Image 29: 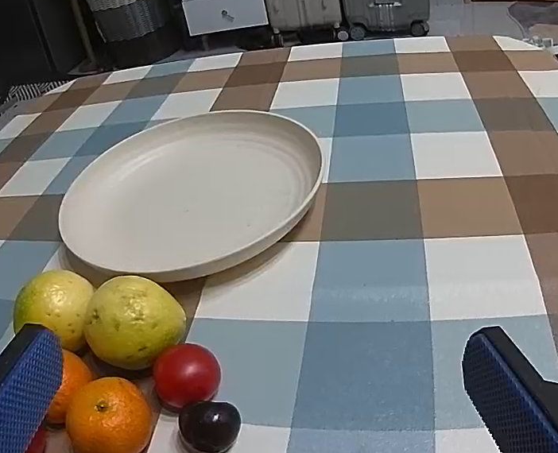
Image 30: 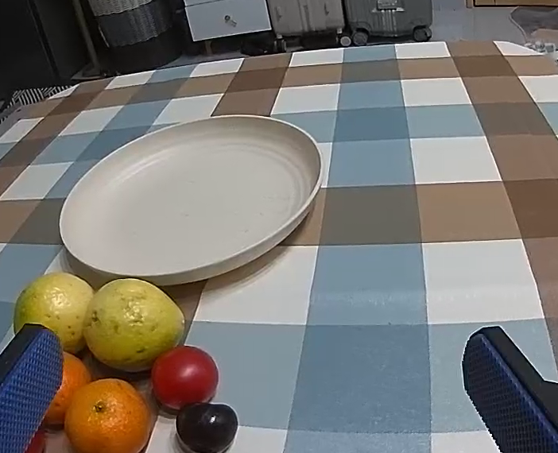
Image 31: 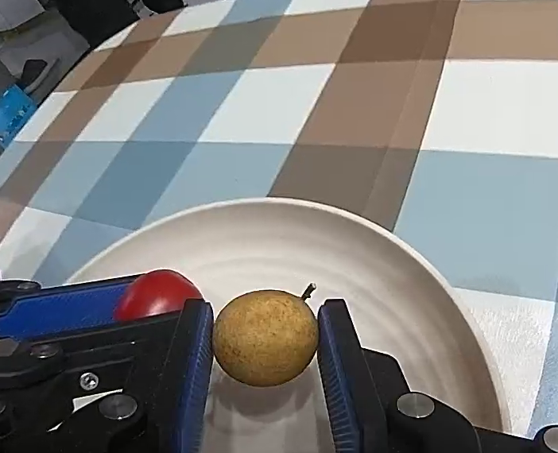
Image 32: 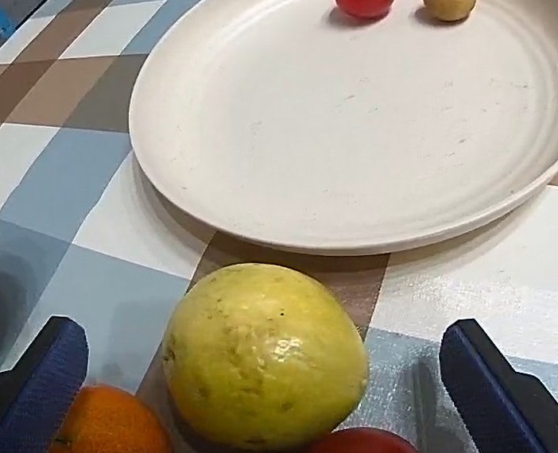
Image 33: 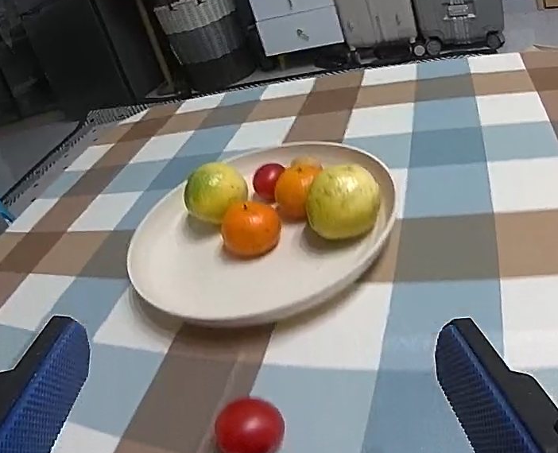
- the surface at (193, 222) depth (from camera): 40.3 cm.
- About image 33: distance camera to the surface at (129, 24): 230.1 cm.
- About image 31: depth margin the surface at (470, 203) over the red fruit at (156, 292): 3.3 cm.
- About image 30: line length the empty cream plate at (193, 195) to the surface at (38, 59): 230.8 cm.
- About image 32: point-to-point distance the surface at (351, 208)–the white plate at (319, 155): 2.9 cm.
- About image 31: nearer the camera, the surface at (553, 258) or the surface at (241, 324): The surface at (241, 324).
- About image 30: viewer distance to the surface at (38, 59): 218.6 cm.
